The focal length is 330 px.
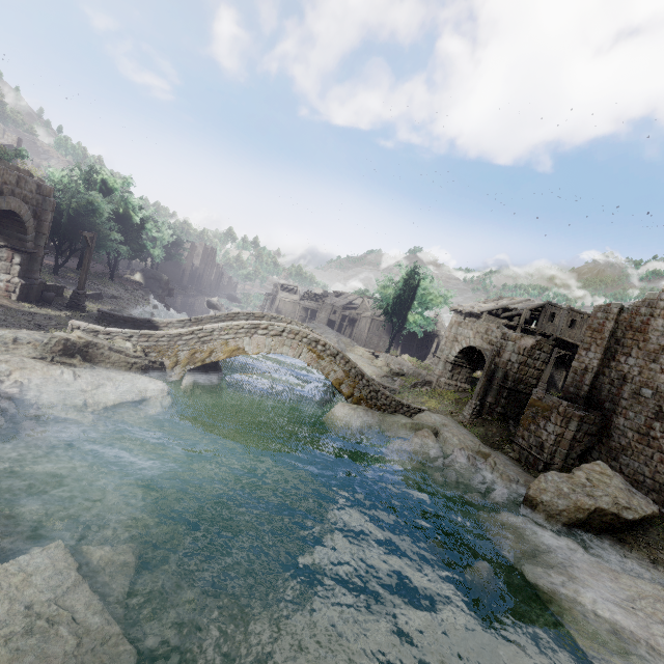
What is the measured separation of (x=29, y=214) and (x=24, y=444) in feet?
42.7

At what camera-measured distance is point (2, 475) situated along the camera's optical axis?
27.1 feet

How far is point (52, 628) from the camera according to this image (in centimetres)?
560

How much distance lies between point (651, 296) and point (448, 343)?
43.2ft

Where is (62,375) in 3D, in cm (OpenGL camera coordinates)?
(-1000, -160, -1233)

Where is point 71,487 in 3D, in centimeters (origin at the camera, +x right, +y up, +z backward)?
(-706, -419, -898)

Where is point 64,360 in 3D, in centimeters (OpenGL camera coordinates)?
(-1063, -114, -1321)

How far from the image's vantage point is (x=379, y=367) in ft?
111

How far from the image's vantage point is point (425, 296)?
44062mm

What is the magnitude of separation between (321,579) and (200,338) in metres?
12.0

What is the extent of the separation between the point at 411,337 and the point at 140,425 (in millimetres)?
45701

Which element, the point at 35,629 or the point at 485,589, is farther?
the point at 485,589

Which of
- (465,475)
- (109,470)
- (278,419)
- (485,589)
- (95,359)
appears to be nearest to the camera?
(485,589)

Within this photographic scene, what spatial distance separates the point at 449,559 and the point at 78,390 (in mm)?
14099

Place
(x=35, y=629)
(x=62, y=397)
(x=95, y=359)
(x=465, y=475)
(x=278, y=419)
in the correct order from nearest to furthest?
(x=35, y=629) → (x=62, y=397) → (x=95, y=359) → (x=465, y=475) → (x=278, y=419)

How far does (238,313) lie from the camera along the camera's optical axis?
817 inches

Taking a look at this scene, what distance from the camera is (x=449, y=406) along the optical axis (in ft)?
78.4

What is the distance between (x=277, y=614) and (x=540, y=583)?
757 cm

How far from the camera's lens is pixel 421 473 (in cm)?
1531

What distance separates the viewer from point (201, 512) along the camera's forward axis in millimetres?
9867

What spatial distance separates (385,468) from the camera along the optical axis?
609 inches

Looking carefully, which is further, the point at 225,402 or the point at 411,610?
the point at 225,402

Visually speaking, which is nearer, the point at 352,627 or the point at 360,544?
the point at 352,627
